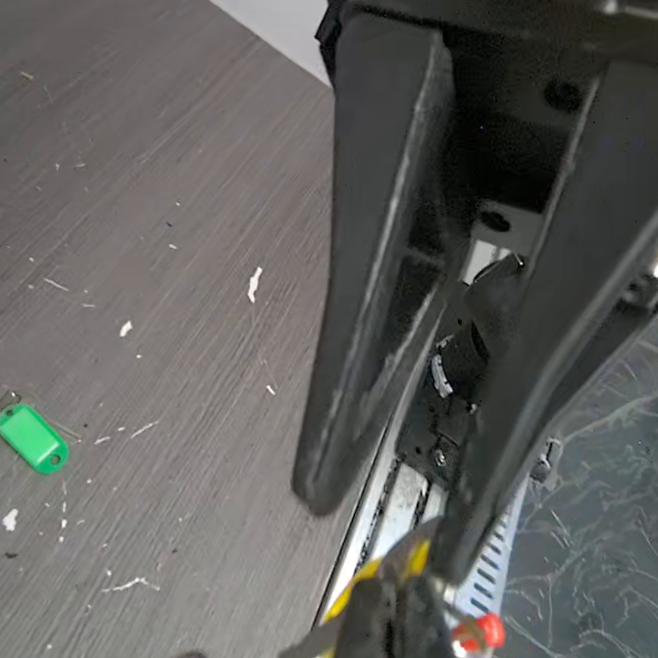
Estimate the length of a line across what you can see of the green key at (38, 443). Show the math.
Actual span ≈ 5.0 cm
Endpoints: (3, 408), (61, 466)
Span in pixels = sqrt((61 - 3)^2 + (466 - 408)^2) = 82 px
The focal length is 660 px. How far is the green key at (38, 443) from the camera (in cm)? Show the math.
Depth = focal length * actual span / span in pixels = 660 * 5.0 / 82 = 40.2 cm
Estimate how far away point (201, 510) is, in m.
0.44
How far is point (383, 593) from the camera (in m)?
0.09
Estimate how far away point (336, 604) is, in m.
0.44
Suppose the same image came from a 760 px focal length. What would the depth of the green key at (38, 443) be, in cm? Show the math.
Depth = focal length * actual span / span in pixels = 760 * 5.0 / 82 = 46.3 cm
